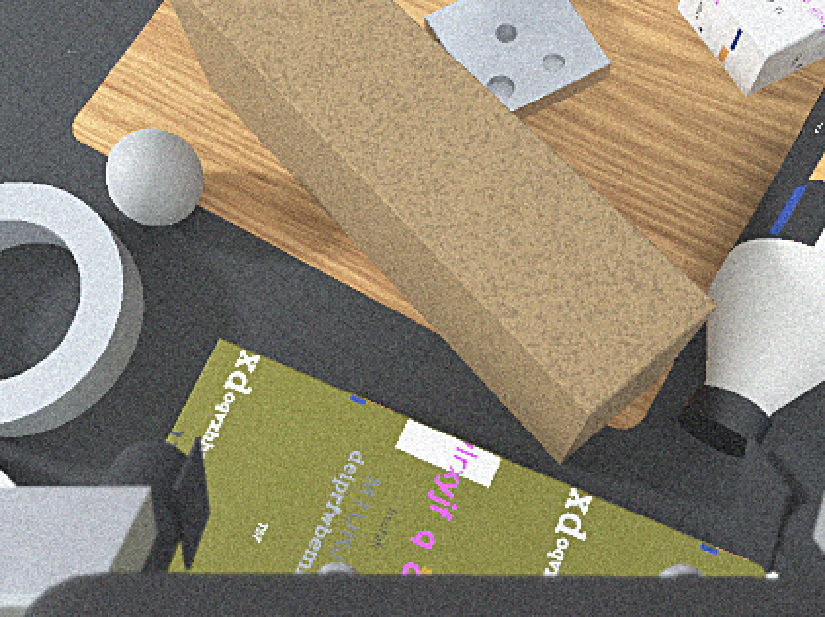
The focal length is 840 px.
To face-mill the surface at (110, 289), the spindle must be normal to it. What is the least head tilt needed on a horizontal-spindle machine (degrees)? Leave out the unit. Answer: 90
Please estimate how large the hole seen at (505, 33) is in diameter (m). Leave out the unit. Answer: 0.010
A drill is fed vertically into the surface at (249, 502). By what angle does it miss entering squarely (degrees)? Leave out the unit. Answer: 0
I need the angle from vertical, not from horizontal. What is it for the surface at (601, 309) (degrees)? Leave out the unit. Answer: 90
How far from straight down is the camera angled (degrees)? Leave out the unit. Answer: 21
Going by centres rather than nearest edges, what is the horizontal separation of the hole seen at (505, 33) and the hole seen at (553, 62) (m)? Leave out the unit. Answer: 0.027
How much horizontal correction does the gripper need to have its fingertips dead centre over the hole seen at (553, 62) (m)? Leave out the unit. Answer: 0.229
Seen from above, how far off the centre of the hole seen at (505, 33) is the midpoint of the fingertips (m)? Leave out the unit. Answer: 0.243
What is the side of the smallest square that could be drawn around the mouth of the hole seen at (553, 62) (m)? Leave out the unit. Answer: 0.010
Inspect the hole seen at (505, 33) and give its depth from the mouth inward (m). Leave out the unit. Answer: 0.007
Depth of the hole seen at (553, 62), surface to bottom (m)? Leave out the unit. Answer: 0.003
